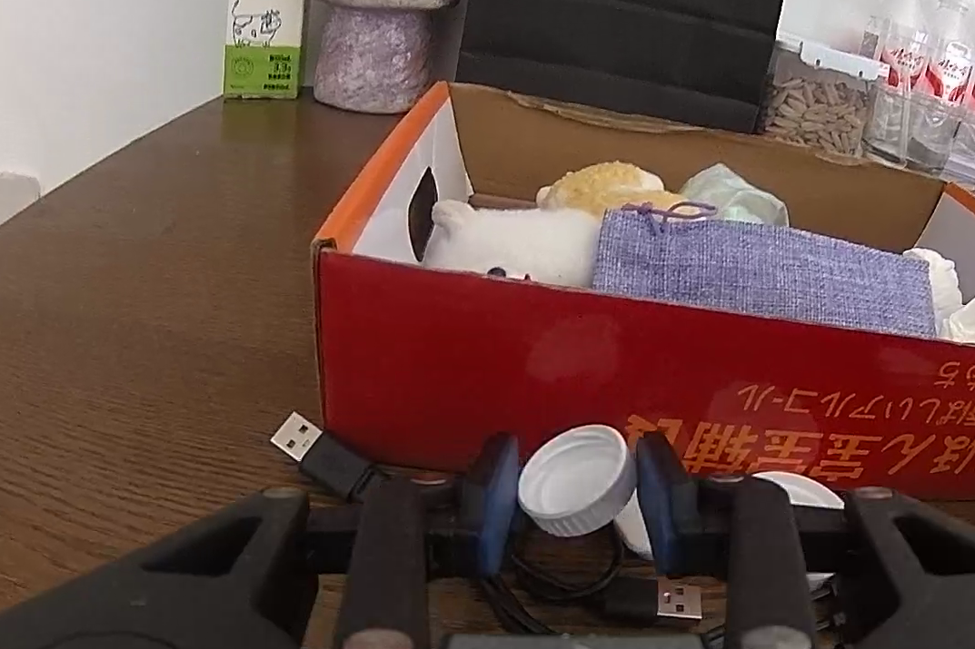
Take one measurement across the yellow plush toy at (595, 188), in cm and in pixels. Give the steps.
Actual span ≈ 6.1 cm
Opposite edges: (538, 193), (662, 183)
Apparent span = √((662 − 538)² + (193 − 183)²) = 124 px
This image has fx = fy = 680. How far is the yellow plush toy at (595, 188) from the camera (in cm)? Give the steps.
Distance from the camera = focal length × actual span ÷ apparent span = 680 × 6.1 ÷ 124 = 33.5 cm
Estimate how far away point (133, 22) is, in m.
0.60
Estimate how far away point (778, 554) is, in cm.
7.7
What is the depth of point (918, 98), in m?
0.56
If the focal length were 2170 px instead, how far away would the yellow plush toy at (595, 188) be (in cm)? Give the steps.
Distance from the camera = focal length × actual span ÷ apparent span = 2170 × 6.1 ÷ 124 = 106.8 cm
